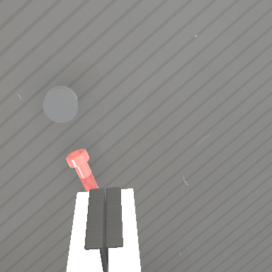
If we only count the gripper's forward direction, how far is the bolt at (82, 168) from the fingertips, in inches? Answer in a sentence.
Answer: The approach depth from the fingertips to the bolt at (82, 168) is about 1.2 in.
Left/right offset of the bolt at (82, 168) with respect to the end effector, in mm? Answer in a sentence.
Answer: Relative to the jaws, the side-to-side position of the bolt at (82, 168) is 14 mm to the left.
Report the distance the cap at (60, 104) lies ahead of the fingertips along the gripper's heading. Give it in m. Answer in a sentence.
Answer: Only counting the approach direction, the cap at (60, 104) is forward of the fingertip plane by 0.035 m.
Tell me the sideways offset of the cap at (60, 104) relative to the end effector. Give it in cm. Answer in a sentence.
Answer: The left/right gap between the gripper fingers and the cap at (60, 104) measures 2.3 cm to the left.
